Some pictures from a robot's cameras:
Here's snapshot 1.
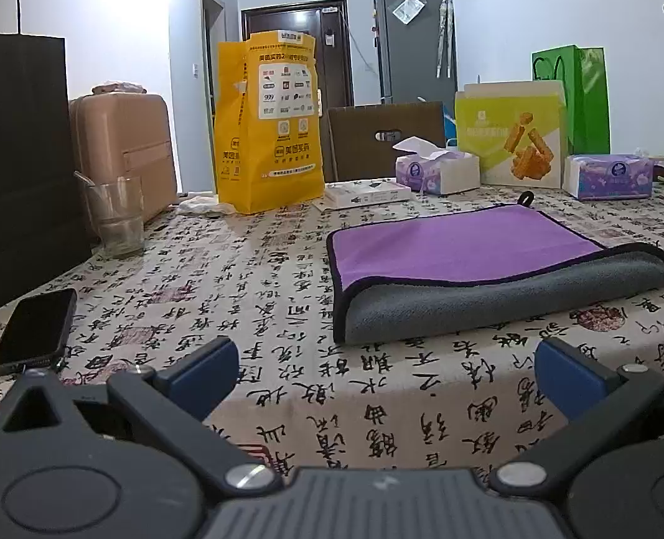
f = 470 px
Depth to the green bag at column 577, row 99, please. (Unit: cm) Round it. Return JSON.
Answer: {"value_cm": 75}
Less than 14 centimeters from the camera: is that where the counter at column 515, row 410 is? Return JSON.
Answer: {"value": false}
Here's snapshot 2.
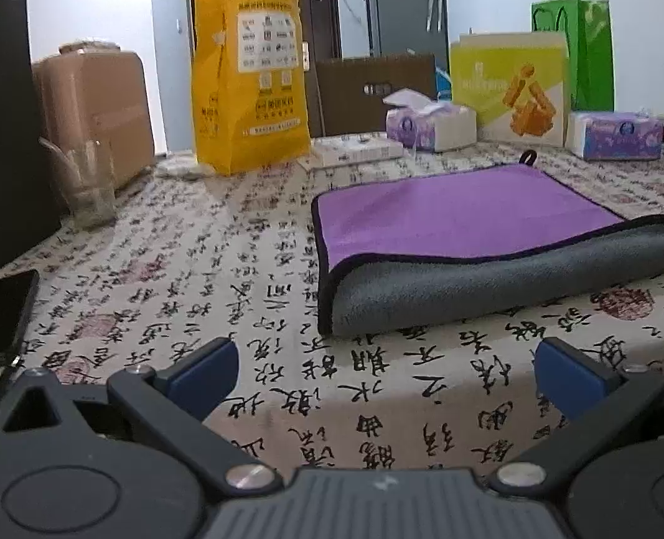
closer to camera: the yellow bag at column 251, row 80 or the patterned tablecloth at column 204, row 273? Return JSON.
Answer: {"value": "patterned tablecloth"}
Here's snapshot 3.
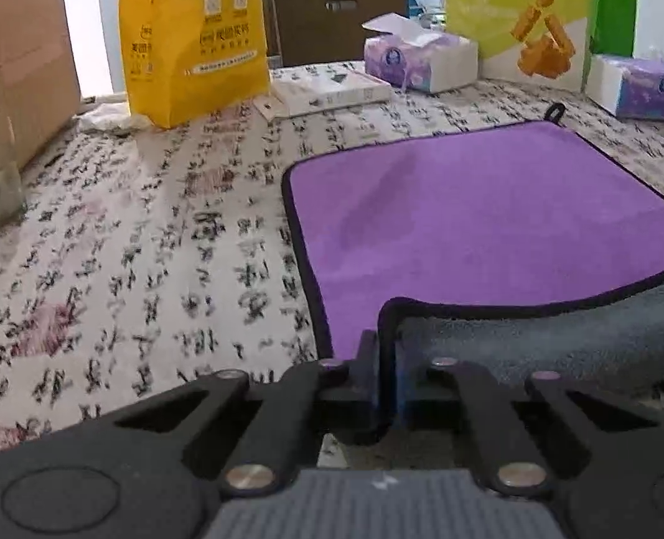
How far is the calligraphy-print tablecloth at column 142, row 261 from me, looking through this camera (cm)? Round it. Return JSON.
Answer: {"value_cm": 30}
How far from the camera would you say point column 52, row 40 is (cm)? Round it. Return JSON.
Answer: {"value_cm": 52}
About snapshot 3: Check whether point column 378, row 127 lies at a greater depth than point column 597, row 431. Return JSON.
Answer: {"value": true}
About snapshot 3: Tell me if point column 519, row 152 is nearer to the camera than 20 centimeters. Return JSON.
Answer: {"value": false}
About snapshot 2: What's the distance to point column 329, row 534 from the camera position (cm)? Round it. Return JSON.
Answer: {"value_cm": 5}
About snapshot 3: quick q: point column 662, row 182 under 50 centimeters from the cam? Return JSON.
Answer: {"value": true}
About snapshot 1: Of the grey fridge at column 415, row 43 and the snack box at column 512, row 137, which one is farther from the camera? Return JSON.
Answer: {"value": "grey fridge"}
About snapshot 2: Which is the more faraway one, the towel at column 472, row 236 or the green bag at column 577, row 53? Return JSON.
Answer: {"value": "green bag"}
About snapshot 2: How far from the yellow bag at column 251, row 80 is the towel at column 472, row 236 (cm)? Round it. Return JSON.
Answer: {"value_cm": 45}
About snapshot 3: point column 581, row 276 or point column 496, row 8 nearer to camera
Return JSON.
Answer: {"value": "point column 581, row 276"}
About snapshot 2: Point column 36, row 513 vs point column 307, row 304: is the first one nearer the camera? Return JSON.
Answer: {"value": true}
